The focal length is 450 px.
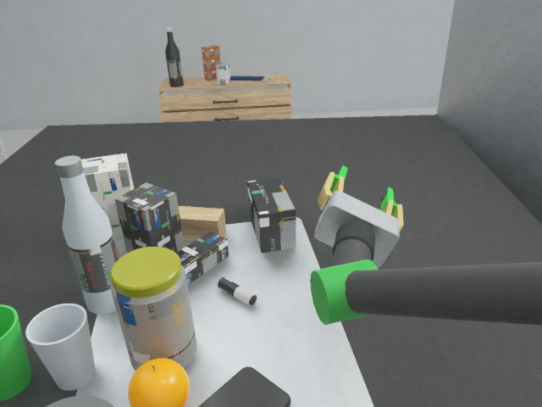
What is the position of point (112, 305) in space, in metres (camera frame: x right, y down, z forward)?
(-0.231, 0.148, 0.654)

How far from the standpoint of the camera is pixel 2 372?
20.16 inches

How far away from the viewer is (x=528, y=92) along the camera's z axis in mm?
850

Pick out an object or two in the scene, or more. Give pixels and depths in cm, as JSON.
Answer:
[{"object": "box", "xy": [272, 214], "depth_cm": 73.6}, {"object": "jar", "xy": [153, 306], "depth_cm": 49.2}, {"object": "cup", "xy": [68, 352], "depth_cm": 50.7}]

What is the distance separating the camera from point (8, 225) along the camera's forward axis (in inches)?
34.51

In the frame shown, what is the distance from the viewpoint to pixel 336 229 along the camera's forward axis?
55.8cm

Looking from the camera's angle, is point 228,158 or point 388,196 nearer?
point 388,196

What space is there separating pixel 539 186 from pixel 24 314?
2.921 ft

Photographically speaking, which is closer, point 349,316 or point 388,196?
point 349,316

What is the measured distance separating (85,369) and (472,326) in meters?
0.503

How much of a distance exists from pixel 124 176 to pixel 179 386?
36.2cm

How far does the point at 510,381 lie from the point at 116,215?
0.614 metres

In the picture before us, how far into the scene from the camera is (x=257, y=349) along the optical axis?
588 mm

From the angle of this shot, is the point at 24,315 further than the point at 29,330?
Yes

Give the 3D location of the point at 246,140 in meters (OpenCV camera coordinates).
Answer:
(-0.065, -0.170, 1.213)

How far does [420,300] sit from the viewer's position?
36.2 cm

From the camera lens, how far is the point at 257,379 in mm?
538

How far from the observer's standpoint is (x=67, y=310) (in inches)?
21.54
